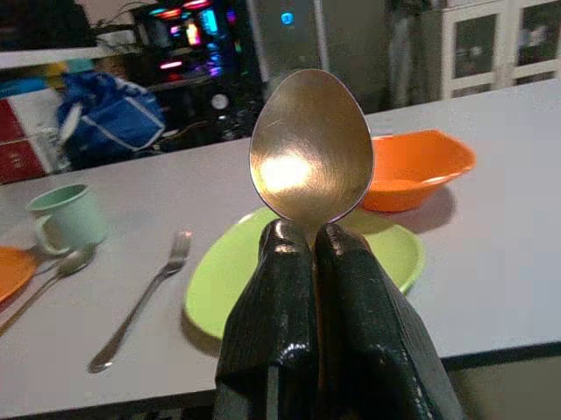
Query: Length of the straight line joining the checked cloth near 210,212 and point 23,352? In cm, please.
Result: Not in the image
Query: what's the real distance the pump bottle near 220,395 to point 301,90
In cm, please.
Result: Not found
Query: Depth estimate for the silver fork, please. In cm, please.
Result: 37.0
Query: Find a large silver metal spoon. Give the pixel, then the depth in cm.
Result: 310,144, 12.4 centimeters
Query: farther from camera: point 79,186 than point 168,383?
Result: Yep
